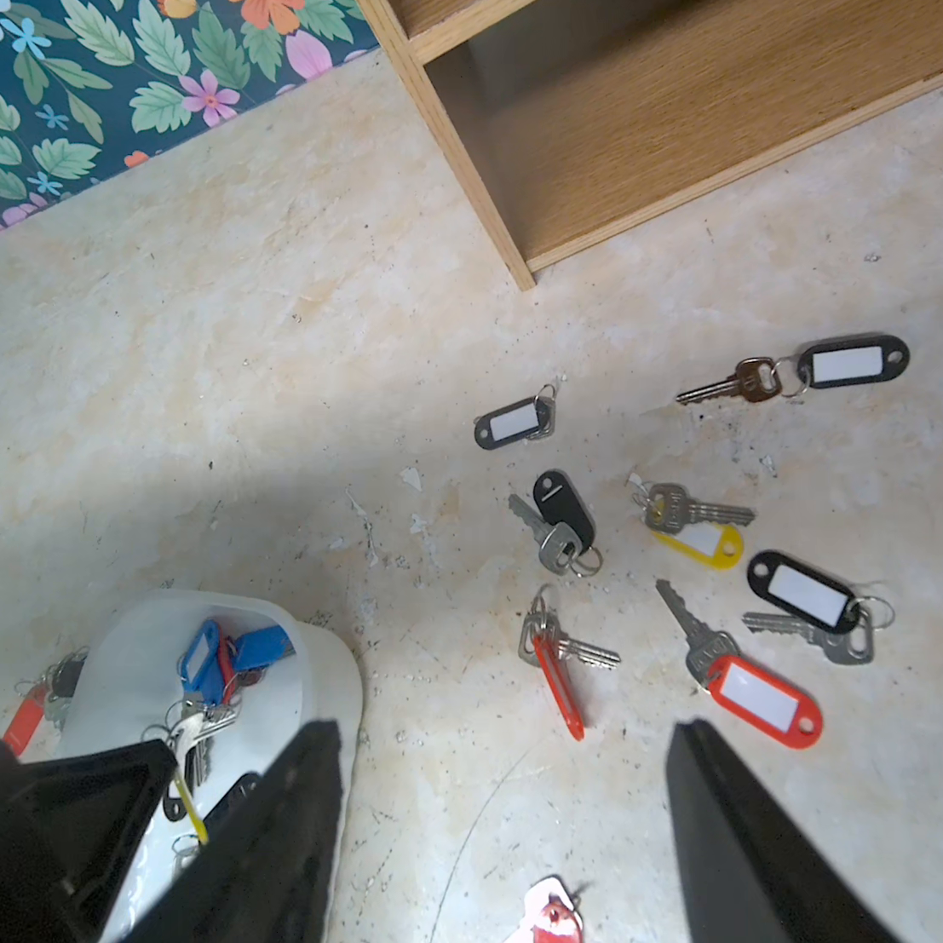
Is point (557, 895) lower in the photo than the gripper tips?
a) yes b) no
a)
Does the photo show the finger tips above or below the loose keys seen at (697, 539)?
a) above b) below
b)
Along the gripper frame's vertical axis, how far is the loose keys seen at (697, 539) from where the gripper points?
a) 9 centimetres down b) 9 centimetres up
a)
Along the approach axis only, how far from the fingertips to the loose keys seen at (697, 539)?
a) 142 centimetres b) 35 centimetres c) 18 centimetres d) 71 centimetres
c)
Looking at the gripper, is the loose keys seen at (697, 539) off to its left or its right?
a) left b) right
b)
